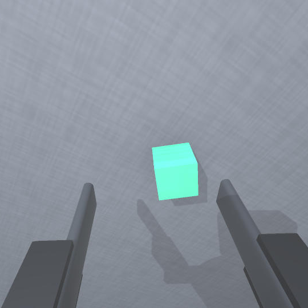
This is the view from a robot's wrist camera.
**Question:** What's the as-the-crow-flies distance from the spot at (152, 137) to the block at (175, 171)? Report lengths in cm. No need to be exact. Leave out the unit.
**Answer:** 3

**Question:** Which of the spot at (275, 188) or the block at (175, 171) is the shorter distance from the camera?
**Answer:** block at (175, 171)

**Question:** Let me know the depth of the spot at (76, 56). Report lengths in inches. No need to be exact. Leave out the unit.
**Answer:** 5

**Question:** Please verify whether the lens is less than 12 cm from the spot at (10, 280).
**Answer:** No

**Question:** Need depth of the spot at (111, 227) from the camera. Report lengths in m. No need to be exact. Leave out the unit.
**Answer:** 0.20

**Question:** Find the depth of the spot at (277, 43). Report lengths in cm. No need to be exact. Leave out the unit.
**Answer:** 13

